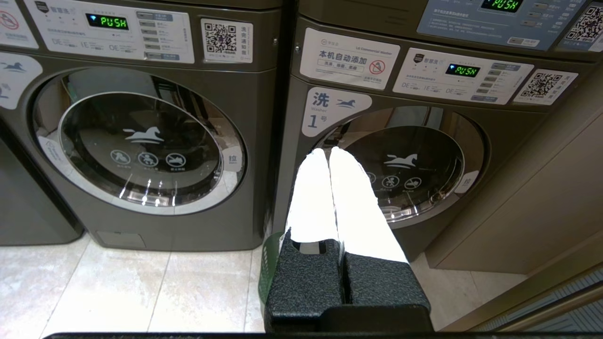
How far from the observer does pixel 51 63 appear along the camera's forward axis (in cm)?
63.0

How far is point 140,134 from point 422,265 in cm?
127.6

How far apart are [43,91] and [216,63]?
39.6 cm

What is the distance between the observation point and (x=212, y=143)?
845 millimetres

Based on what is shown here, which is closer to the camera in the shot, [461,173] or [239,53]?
[239,53]

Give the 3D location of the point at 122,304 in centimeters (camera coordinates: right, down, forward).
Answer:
(-65.6, 48.8, 111.8)

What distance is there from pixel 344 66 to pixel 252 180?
47.5 cm

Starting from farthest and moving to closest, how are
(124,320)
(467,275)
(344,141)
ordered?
1. (467,275)
2. (124,320)
3. (344,141)

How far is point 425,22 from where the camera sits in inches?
22.71

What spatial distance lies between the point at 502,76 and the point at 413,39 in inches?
9.14

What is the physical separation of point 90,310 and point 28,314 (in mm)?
191

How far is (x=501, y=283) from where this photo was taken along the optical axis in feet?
4.766

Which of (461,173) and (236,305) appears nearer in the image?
(461,173)

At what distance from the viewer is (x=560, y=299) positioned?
63.3cm

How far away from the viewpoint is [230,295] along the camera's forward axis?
3.908 ft

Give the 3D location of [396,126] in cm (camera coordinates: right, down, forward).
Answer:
(23.5, -11.0, 78.0)

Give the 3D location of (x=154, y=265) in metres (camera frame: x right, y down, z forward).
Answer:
(-0.591, 0.380, 1.228)

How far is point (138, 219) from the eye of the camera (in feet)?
3.504

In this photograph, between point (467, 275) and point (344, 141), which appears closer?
point (344, 141)

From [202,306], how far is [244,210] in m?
0.408

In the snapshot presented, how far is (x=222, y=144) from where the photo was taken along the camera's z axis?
33.27 inches

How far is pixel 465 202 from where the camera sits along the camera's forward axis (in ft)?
3.436

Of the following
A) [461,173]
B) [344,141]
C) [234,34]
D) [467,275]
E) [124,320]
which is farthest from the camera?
[467,275]
